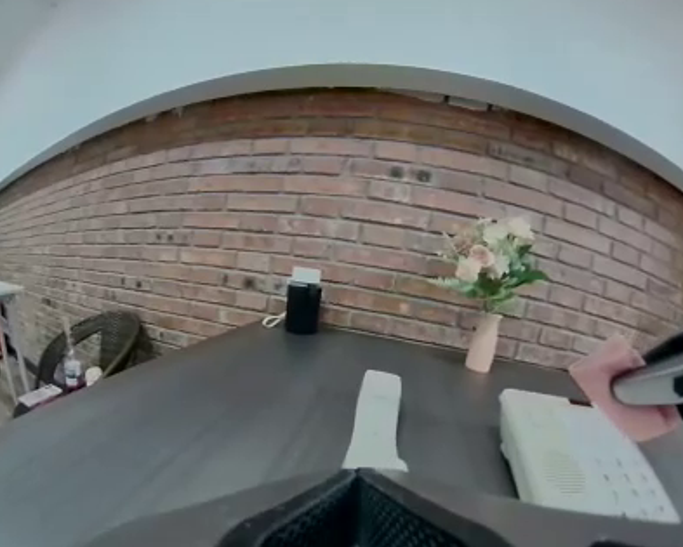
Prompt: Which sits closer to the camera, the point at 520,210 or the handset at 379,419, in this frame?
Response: The handset at 379,419

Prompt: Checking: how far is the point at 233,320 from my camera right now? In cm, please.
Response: 78.9 cm

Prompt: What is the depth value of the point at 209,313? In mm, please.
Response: 807 mm

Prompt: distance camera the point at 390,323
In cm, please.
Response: 69.4 cm

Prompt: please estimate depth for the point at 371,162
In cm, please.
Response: 71.2 cm

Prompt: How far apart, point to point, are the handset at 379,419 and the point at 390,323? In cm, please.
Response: 45.9 cm

